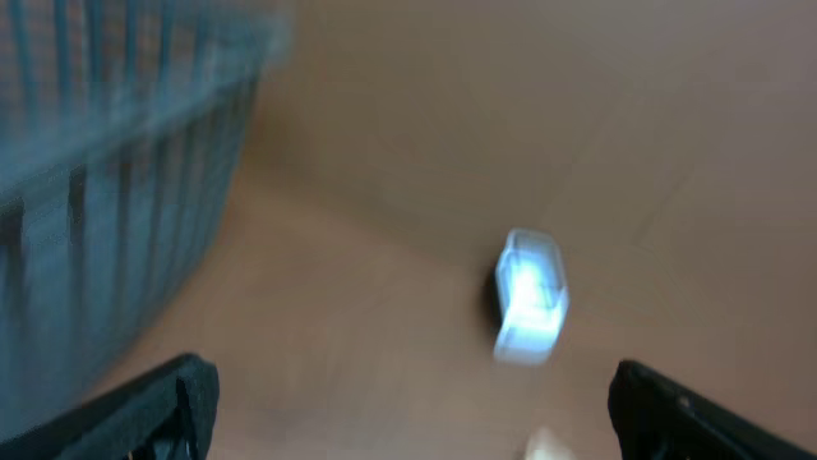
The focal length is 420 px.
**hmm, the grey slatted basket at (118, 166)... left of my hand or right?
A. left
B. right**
A

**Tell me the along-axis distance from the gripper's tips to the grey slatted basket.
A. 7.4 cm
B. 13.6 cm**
B

